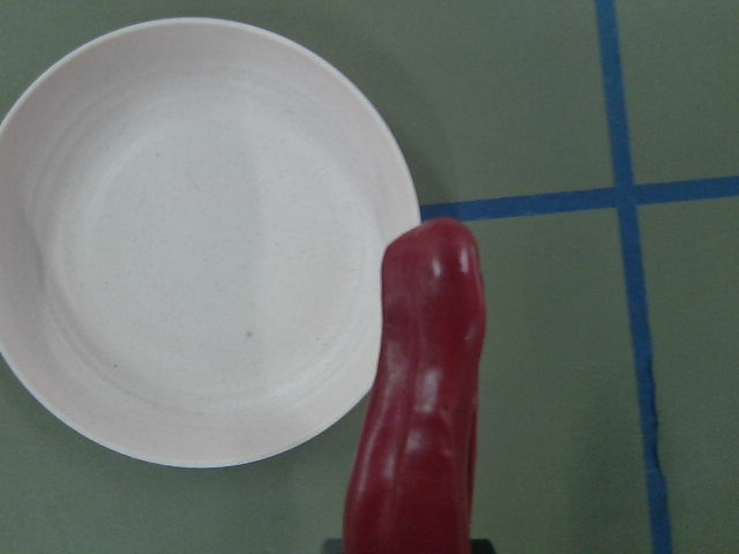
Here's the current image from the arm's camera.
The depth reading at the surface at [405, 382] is 13 centimeters.
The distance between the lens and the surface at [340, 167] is 26 centimeters.
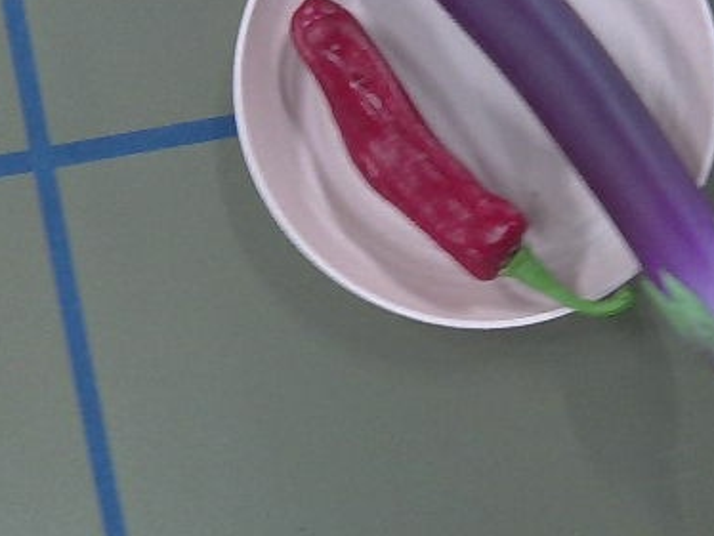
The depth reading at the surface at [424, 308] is 38 centimeters.
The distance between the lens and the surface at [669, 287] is 31 centimeters.
